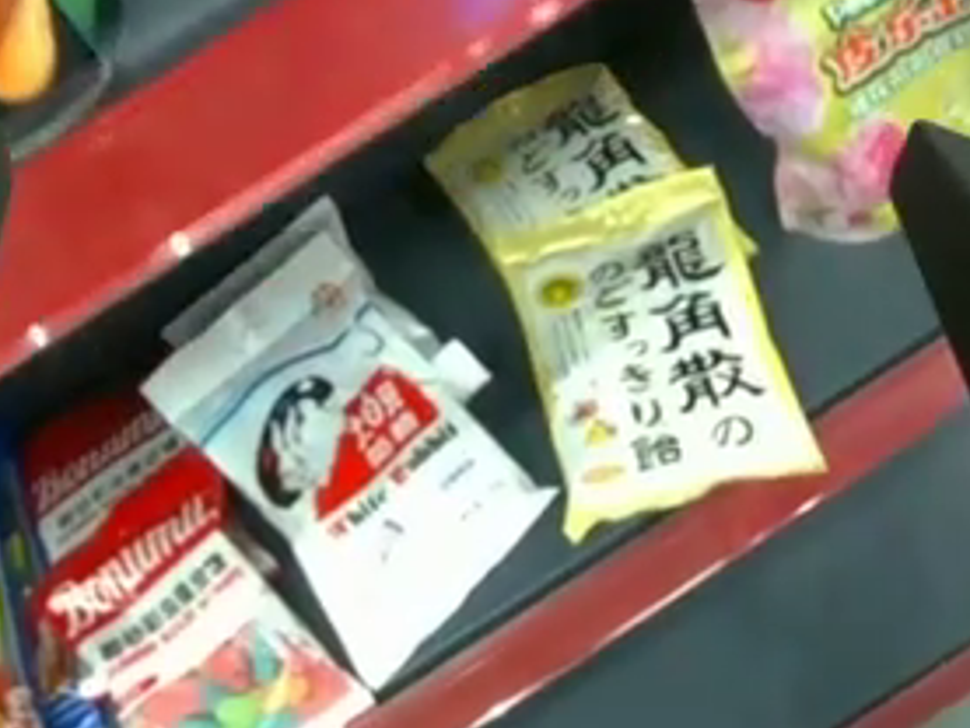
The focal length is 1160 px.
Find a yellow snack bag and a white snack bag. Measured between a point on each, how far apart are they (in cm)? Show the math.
Yellow snack bag: pixel (674, 414), depth ≈ 59.5 cm
White snack bag: pixel (393, 498), depth ≈ 61.4 cm
Gap across the image ≈ 15.1 cm
Depth gap = 61.4 - 59.5 = 1.9 cm
Straight-line distance = √(gap across the image² + depth gap²) = √(15.1² + 1.9²) = 15.2 cm
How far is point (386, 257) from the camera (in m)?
0.741
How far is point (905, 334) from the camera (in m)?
0.606
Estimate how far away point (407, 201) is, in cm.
76.2
